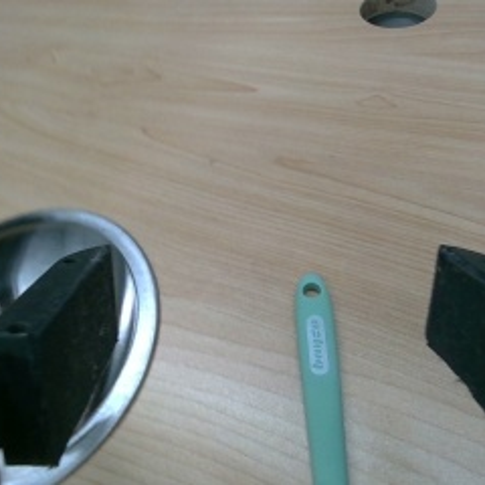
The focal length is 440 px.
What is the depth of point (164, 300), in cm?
20.3
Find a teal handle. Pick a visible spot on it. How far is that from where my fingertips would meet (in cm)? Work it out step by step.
Where the fingertips would meet: at (270, 267), depth ≈ 11.2 cm
Teal handle: at (316, 316), depth ≈ 17.8 cm
Ahead = object depth - fingertip depth = 17.8 - 11.2 = 6.6 cm
Right of the fingertips ≈ 2.4 cm
Down from the fingertips ≈ 2.3 cm
Total distance = √(ahead² + right² + down²) = √(6.6² + 2.4² + 2.3²) = 7.4 cm
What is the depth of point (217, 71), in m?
0.29
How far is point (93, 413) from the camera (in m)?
0.18
